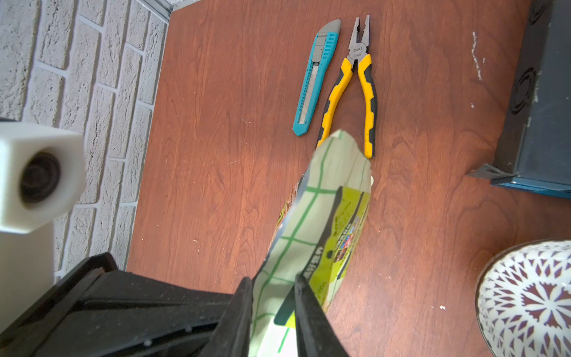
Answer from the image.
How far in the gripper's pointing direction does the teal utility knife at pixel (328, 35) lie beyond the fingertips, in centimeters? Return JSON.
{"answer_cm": 28.7}
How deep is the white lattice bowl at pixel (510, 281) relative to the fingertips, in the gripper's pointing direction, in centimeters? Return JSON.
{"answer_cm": 4.1}
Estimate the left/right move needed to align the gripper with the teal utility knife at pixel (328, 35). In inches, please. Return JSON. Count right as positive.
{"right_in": 3.0}
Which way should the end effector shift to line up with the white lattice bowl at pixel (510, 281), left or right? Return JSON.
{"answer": "right"}
